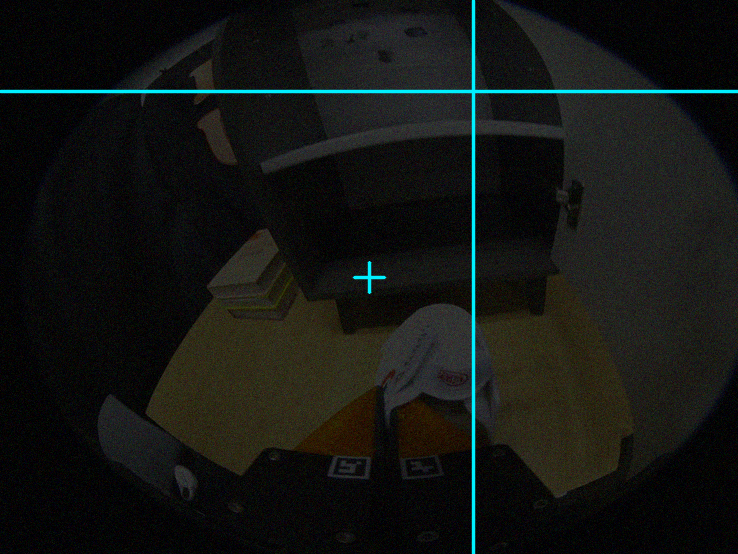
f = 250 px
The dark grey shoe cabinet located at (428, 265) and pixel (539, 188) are twenty-two centimetres apart.
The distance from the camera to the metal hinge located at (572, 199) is nineteen centimetres.
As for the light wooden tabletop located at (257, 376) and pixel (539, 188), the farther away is the light wooden tabletop located at (257, 376).
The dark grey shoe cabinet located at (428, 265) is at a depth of thirty-three centimetres.
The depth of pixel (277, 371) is thirty-seven centimetres.
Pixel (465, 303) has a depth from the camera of forty centimetres.
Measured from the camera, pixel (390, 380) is thirteen centimetres away.
